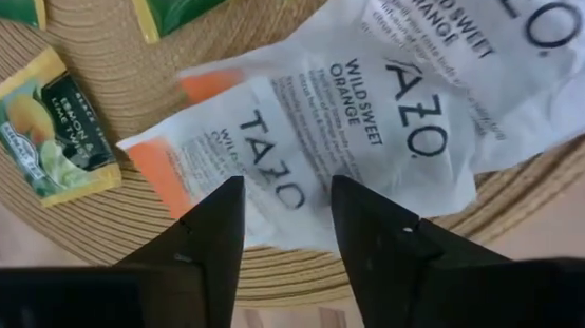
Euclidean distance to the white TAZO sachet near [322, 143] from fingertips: 2 cm
